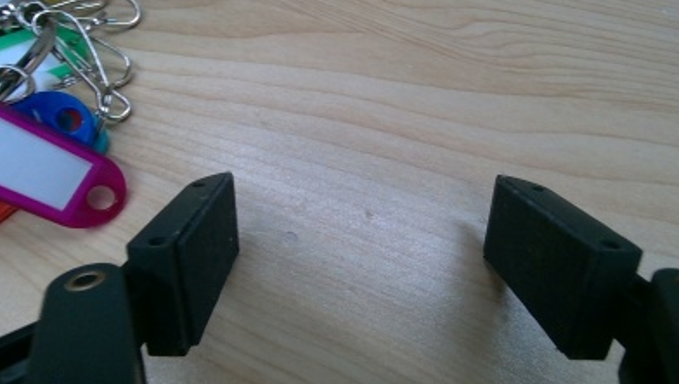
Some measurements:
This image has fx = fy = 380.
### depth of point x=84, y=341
4.7 cm

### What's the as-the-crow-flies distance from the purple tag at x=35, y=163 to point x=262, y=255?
6.3 cm

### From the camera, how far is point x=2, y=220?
10.6 cm

